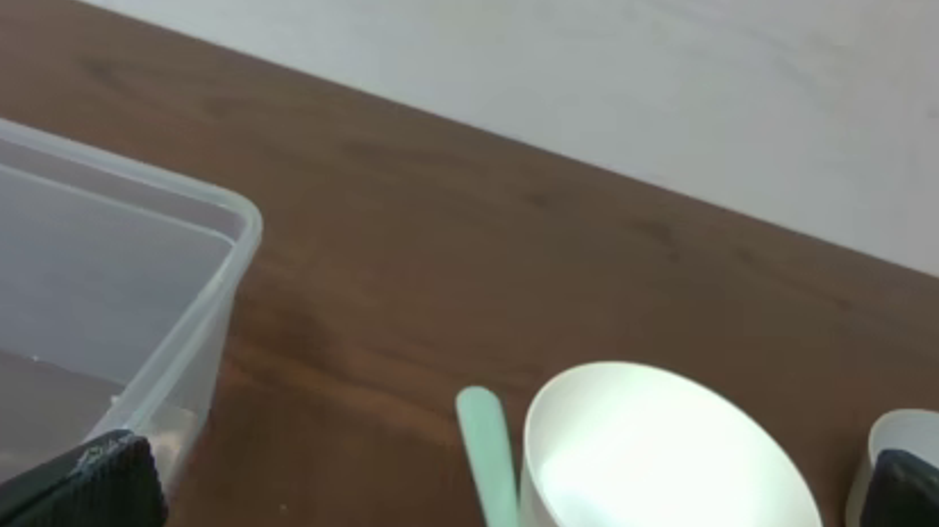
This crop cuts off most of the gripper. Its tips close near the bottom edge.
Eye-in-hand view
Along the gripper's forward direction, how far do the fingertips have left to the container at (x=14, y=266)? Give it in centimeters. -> 18.0 cm or so.
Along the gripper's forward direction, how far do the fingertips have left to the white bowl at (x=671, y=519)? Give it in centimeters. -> 17.2 cm or so.
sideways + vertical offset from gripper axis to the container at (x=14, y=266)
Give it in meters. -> The alignment correction needed for the container at (x=14, y=266) in gripper coordinates is 0.190 m left and 0.059 m down.
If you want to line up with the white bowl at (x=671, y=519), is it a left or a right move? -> I'd say right.
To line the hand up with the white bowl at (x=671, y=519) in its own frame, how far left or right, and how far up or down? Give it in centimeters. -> The gripper should go 7.5 cm right and 17.9 cm down.
